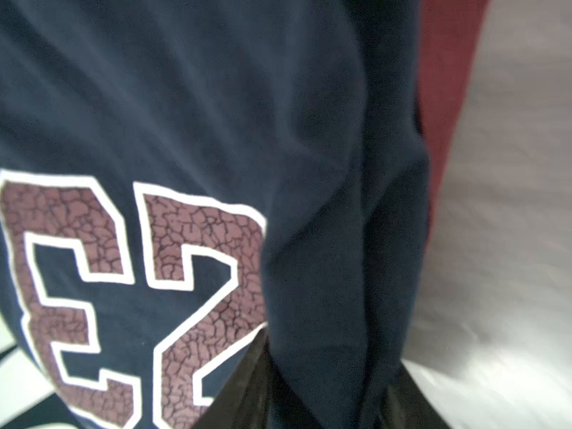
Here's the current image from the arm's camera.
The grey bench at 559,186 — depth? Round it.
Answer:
2 inches.
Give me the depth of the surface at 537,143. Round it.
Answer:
2 inches.
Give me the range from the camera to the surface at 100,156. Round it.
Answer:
4 inches.
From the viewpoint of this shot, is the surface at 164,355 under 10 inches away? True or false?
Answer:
True.
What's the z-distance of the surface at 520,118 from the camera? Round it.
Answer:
2 inches.
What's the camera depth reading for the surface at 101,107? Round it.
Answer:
3 inches.
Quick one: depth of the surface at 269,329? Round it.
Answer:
3 inches.
